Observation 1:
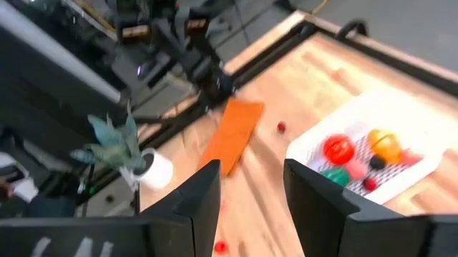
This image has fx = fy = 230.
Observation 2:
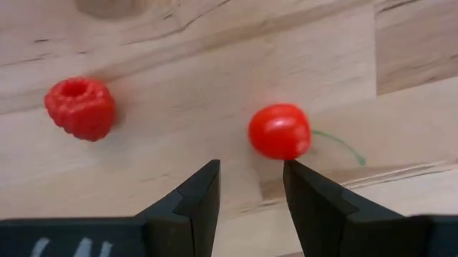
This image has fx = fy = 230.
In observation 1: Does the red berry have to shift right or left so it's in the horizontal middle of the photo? left
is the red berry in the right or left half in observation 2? left
